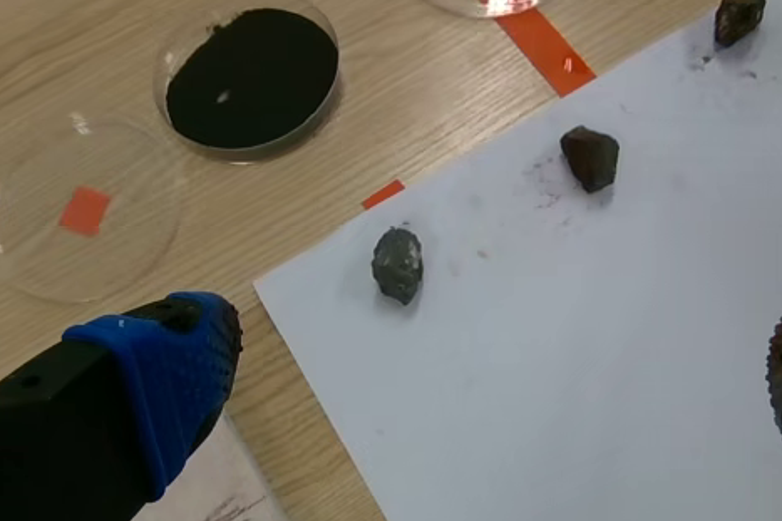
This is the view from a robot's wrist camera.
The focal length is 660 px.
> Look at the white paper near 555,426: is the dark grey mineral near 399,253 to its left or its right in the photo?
left
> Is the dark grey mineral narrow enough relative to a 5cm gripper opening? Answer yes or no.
Yes
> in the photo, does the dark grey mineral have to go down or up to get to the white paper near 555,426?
down
